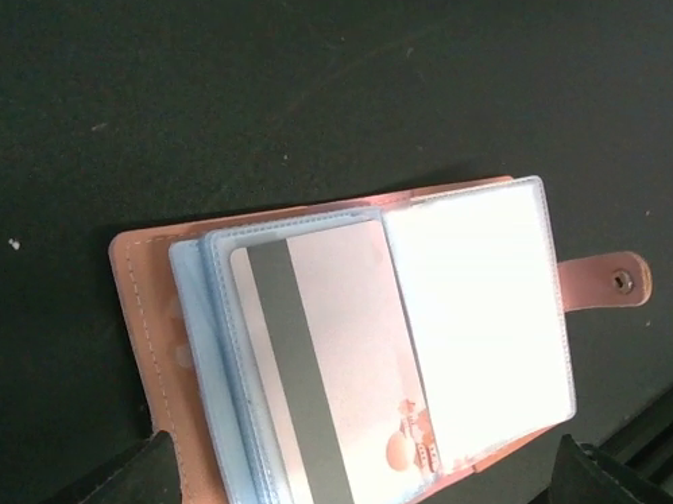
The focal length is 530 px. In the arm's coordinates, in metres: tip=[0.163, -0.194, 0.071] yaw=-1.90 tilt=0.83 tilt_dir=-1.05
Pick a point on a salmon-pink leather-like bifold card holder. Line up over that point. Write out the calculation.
Salmon-pink leather-like bifold card holder: at (344, 356)
Going straight down, the gripper lands at: (250, 435)
Offset right in the image ≈ 0.030 m
Offset up in the image ≈ 0.022 m
Image right, in the arm's axes = (cos(yaw), sin(yaw)) = (cos(-1.90), sin(-1.90)) = (-0.323, -0.946)
Image up, in the arm's axes = (-sin(yaw), cos(yaw)) = (0.946, -0.323)
Move = offset right × image right + offset up × image up = 0.030 × (-0.323, -0.946) + 0.022 × (0.946, -0.323) = (0.011, -0.035) m
Target = tip + move = (0.163, -0.194) + (0.011, -0.035) = (0.174, -0.229) m
Distance to move = √(0.011² + (-0.035)²) = 0.037 m
Lined up before moving (within 0.02 m)? 0.037 ≥ 0.02, so no
